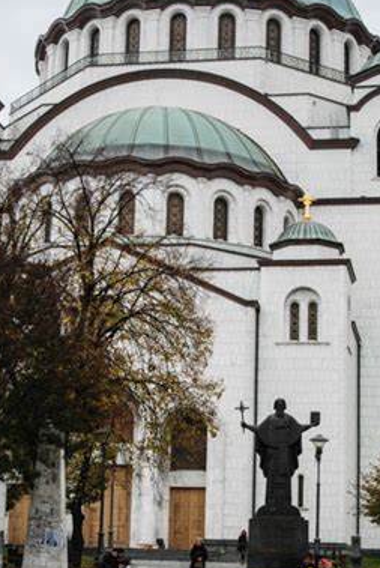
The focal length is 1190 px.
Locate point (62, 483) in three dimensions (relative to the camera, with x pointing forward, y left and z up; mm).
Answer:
(24055, 2583, -4025)

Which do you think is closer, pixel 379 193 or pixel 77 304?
pixel 77 304

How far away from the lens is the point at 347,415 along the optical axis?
151 ft

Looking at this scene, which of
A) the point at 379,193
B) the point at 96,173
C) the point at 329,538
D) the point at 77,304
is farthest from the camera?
the point at 379,193

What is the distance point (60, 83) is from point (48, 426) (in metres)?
38.4

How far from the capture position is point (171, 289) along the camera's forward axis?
102 ft

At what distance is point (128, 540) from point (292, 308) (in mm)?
10867

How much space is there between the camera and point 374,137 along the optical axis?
53748 mm

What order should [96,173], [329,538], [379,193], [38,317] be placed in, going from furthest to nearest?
[379,193] → [329,538] → [96,173] → [38,317]

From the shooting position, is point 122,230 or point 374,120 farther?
point 374,120

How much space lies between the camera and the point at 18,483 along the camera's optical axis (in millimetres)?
27092

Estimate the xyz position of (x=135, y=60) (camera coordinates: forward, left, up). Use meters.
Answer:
(58.12, 2.63, 10.84)

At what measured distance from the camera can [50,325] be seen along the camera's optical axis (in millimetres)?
24296

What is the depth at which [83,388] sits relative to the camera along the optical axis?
23.8 m

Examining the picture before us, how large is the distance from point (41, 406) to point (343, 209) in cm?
3133

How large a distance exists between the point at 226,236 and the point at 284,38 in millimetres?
13719

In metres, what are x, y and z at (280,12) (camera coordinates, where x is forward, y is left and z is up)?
(58.41, -4.39, 13.21)

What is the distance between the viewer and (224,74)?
187 ft

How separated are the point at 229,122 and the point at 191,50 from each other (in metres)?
4.87

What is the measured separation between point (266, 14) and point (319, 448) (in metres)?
32.0

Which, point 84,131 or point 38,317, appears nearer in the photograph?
point 38,317

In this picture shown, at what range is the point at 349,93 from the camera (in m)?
58.4

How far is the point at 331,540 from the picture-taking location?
43.7 m
